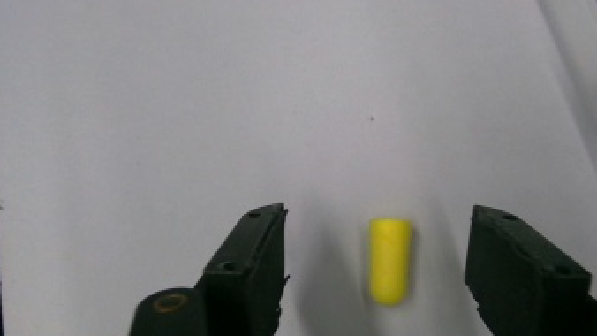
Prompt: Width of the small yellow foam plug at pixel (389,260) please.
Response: 11 millimeters

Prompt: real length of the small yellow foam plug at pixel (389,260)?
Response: 24 millimeters

